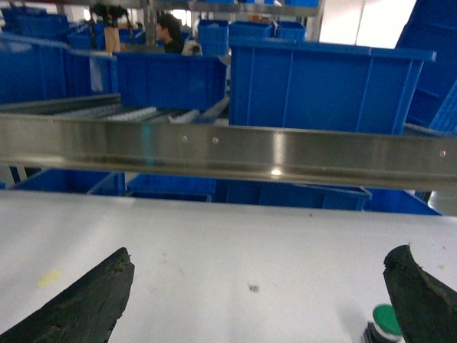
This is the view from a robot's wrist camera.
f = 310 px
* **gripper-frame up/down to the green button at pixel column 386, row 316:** 199 mm down
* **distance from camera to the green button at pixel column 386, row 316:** 312 mm
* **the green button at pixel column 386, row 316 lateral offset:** 152 mm right
